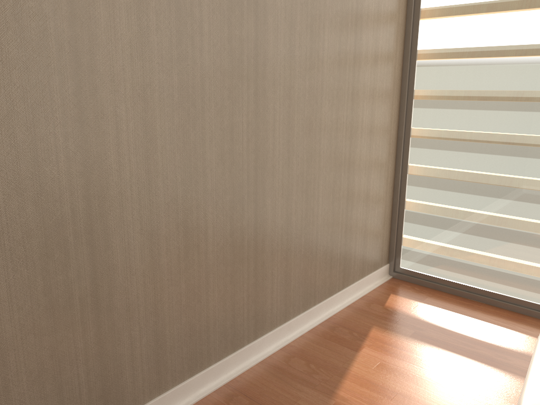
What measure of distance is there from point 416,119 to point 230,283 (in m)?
2.15

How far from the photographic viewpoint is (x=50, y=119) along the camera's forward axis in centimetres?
171

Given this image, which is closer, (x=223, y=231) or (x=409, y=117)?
(x=223, y=231)

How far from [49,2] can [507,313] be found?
350cm

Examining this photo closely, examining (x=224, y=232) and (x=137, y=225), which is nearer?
(x=137, y=225)

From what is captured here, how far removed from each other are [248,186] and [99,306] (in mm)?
997

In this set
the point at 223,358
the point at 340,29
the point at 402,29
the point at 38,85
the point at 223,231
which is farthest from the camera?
the point at 402,29

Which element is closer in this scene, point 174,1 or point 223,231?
point 174,1

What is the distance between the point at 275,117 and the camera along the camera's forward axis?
8.74 ft

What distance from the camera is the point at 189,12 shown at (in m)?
2.10

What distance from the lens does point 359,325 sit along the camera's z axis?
10.8 ft

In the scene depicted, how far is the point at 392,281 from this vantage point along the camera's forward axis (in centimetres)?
405

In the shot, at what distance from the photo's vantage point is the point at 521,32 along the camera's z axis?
3198 mm

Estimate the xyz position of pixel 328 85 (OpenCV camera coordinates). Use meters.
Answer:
(0.38, -0.76, 3.01)

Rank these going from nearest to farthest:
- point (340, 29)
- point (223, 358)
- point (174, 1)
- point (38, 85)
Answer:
point (38, 85) → point (174, 1) → point (223, 358) → point (340, 29)

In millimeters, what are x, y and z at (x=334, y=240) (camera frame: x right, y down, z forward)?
(462, 272, 3374)

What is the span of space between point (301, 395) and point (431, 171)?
2123 mm

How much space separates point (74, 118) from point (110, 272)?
26.1 inches

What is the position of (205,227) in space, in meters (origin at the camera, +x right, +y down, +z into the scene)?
(-0.33, 0.13, 2.38)

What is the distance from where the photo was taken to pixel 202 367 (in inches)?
99.7

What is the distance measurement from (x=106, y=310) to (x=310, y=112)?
167 centimetres

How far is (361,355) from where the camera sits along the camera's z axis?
2.92 metres

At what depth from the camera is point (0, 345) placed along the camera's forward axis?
1699 millimetres
